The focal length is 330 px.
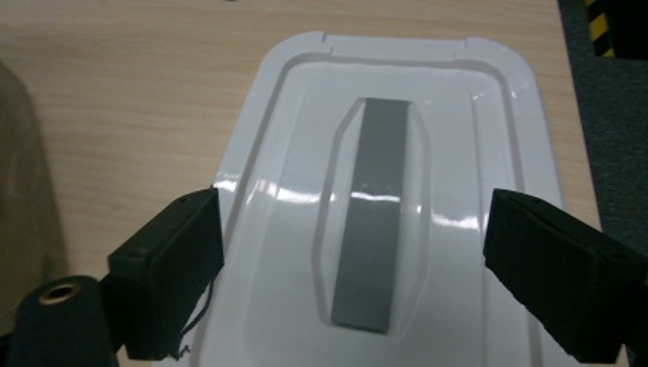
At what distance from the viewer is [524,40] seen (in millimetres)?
221

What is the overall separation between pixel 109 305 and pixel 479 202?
159 mm

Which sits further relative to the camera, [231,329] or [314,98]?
[314,98]

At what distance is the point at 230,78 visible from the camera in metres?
0.229

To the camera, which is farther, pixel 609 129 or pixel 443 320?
pixel 609 129

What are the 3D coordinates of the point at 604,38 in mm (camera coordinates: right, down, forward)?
(910, -467, 1069)

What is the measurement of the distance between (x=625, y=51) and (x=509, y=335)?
133.7cm

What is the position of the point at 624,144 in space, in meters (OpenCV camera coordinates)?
(0.810, -0.104, 0.888)

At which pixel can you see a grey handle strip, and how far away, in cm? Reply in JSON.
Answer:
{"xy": [375, 208], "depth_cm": 16.3}

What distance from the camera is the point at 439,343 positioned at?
0.467ft

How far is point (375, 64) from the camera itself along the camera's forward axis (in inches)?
8.47

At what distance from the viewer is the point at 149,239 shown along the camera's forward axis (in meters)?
0.068

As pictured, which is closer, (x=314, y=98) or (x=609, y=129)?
(x=314, y=98)

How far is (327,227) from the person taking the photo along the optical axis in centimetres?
16.3

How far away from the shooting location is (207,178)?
0.192 meters

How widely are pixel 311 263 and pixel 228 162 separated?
0.075m

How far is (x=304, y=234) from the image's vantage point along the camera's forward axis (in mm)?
162

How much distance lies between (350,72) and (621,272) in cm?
18.1
